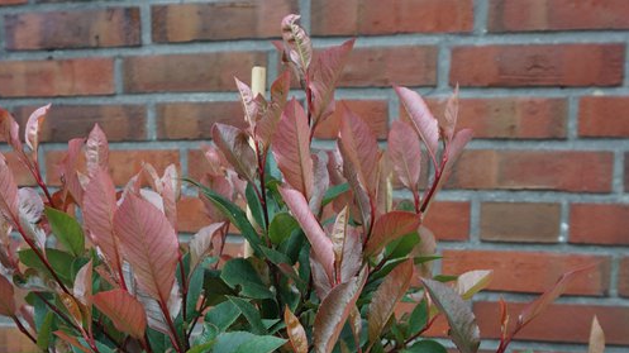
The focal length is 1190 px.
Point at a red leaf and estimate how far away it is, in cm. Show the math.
Pixel: (148, 246)
Opposite edges: (130, 194), (168, 305)
Size in pixels = √((168 - 130)² + (305 - 194)²) = 117 px
Physical size ≈ 8.6 cm
Distance = focal length × physical size / size in pixels = 1190 × 8.6 / 117 = 87.5 cm
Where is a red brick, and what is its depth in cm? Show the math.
Pixel: (537, 66)
Opposite edges: (451, 66), (622, 65)
Size in pixels = √((622 - 451)² + (66 - 65)²) = 171 px
Physical size ≈ 21.9 cm
Distance = focal length × physical size / size in pixels = 1190 × 21.9 / 171 = 152.4 cm
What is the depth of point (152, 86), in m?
1.655
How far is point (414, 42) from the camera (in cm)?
155.2
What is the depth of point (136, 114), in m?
1.666
